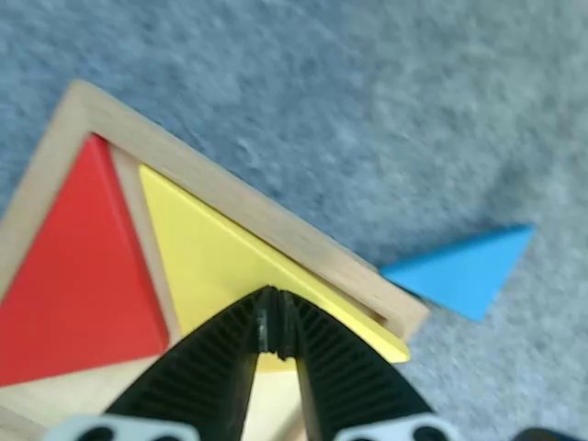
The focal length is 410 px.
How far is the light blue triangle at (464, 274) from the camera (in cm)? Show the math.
Actual span ~ 2.5 cm
Edges: (454, 243), (479, 320)
Apparent span = sqrt((479 - 454)**2 + (320 - 243)**2) = 81 px
Distance = focal length * actual span / apparent span = 410 * 2.5 / 81 = 12.7 cm
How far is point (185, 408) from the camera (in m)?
0.079
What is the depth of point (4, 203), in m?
0.125
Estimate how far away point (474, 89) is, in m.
0.120
